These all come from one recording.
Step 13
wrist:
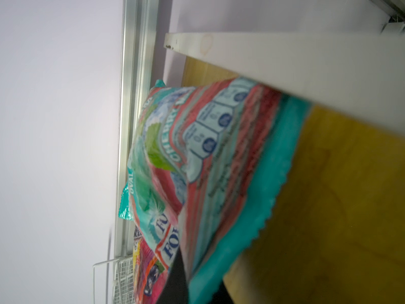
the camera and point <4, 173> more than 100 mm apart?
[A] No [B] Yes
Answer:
[B]
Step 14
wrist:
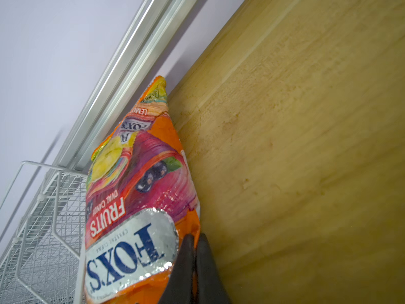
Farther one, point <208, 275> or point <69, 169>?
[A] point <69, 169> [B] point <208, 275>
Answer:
[A]
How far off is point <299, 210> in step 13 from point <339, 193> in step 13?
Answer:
15 mm.
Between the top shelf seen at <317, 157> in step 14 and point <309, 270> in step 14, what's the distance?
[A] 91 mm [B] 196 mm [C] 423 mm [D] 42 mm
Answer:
[D]
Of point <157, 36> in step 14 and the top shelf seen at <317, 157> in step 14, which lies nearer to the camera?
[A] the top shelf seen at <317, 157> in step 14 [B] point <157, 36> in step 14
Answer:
[A]
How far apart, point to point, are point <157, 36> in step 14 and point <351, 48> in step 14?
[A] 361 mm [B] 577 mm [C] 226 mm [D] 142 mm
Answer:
[D]
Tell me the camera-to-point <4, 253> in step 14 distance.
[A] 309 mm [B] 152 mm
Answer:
[A]
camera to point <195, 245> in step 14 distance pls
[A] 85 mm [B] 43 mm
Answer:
[A]
